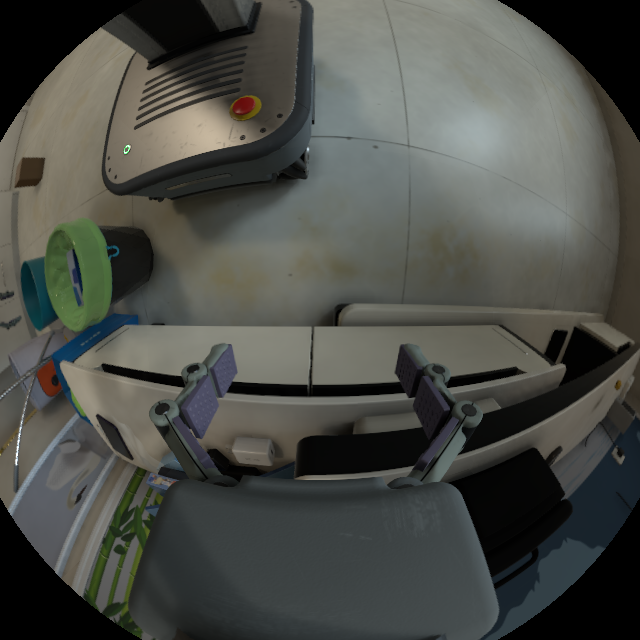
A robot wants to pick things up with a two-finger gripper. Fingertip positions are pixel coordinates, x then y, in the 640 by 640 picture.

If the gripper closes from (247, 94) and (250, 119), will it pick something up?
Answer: Yes

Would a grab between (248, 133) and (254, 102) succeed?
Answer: No

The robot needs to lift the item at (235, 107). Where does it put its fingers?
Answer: [[236, 129], [251, 88]]

